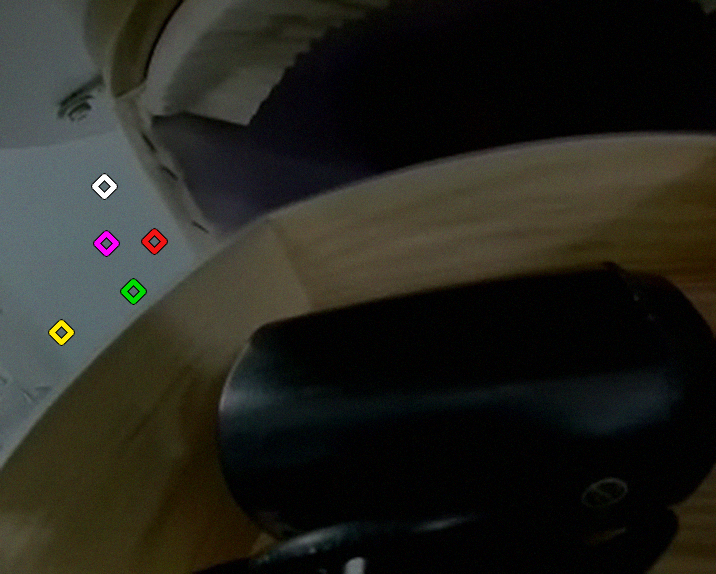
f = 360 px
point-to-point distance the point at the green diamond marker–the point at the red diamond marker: 30 centimetres
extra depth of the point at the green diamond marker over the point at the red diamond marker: 19 centimetres
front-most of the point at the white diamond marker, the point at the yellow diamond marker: The point at the white diamond marker
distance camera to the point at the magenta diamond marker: 108 centimetres
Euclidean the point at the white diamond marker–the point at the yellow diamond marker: 129 centimetres
